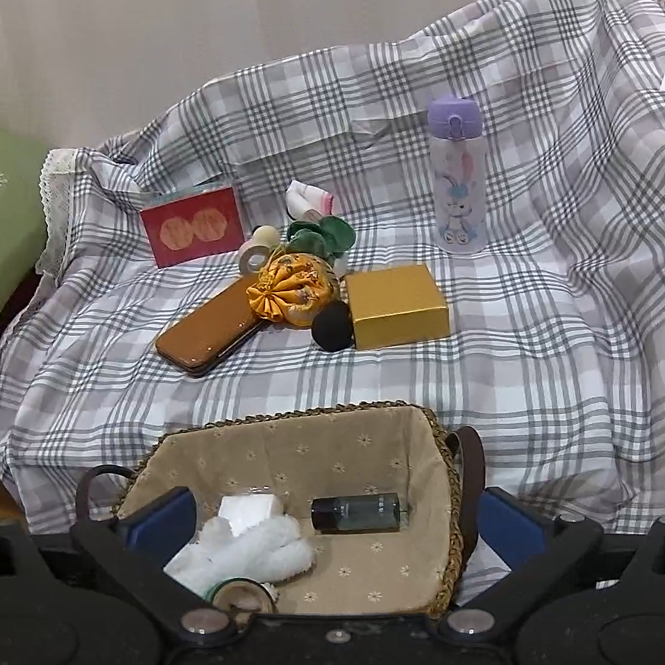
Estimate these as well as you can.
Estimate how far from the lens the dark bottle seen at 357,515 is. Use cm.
34.2 cm
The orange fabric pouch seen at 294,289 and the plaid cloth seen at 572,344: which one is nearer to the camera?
the plaid cloth
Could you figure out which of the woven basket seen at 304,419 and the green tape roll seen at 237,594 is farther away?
the woven basket
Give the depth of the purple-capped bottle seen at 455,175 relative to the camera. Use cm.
45.1 cm
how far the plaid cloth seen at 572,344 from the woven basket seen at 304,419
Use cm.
22.9 cm
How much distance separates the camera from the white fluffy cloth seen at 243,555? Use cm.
30.2 cm
